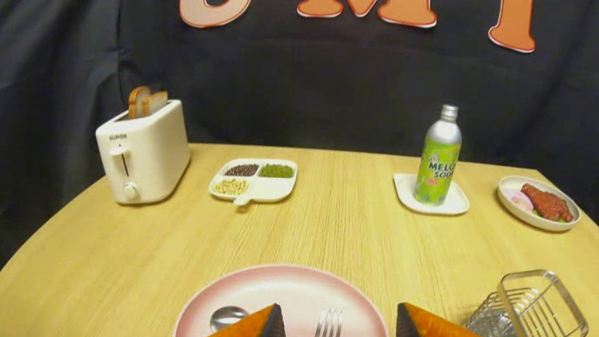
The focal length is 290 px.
green soda bottle (x, y): (x=438, y=159)
camera-to-point at (x=519, y=50) distance: 526 mm
divided snack tray in view: yes
lens-to-point at (x=394, y=51) distance: 620 mm
depth reading for the white toaster: 413 mm
